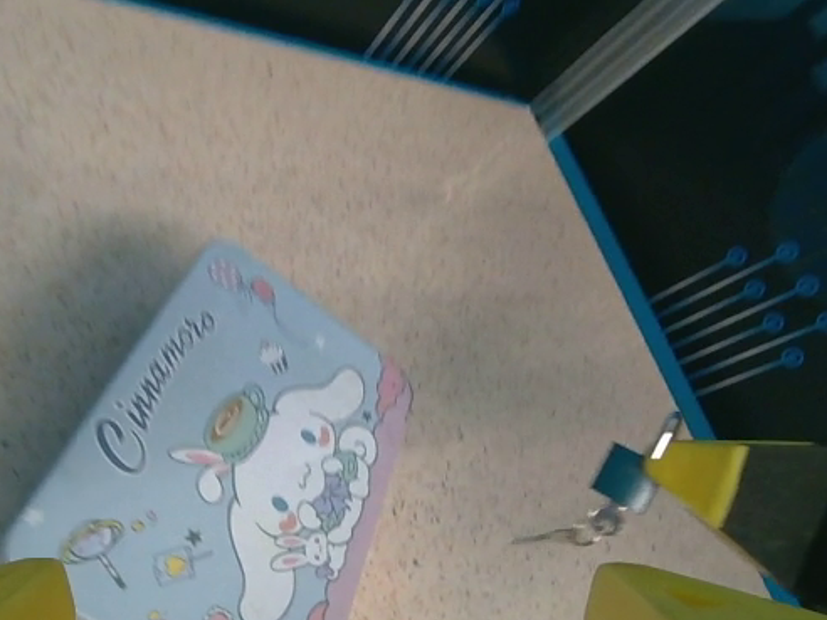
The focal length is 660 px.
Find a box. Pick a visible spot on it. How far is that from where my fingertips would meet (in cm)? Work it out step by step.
Where the fingertips would meet: at (328, 595), depth ≈ 9.3 cm
Box: at (209, 506), depth ≈ 24.9 cm
Forward = object depth − fingertip depth = 24.9 − 9.3 = 15.6 cm
Right of the fingertips ≈ -4.3 cm
Down from the fingertips ≈ 2.3 cm
Distance = √(forward² + right² + down²) = √(15.6² + (-4.3)² + 2.3²) = 16.3 cm
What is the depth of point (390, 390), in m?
0.328
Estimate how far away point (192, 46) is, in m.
0.472
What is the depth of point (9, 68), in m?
0.377
